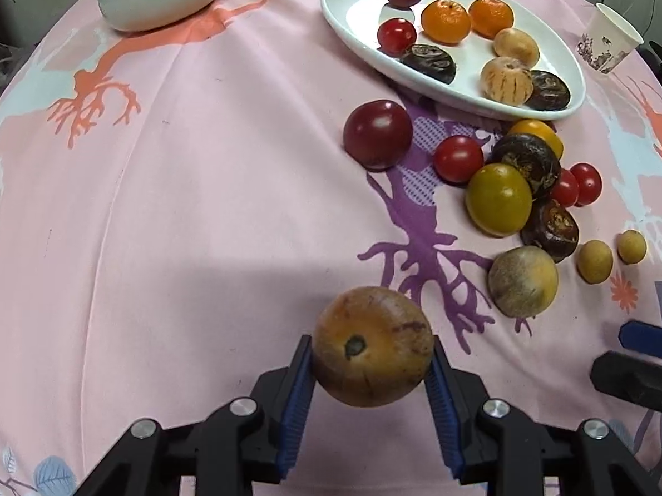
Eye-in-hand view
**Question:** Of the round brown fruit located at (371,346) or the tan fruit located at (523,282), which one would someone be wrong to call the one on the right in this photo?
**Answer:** the round brown fruit

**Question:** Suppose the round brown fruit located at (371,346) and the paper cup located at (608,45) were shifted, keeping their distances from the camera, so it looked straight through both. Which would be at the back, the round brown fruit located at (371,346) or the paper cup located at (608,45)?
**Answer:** the paper cup

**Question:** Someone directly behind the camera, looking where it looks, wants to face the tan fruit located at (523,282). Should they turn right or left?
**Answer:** right

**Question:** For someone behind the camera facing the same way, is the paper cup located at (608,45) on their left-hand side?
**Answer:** no

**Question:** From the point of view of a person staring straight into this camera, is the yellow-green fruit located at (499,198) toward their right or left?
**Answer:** left

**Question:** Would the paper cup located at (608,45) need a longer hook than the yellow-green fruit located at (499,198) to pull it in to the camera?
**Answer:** yes

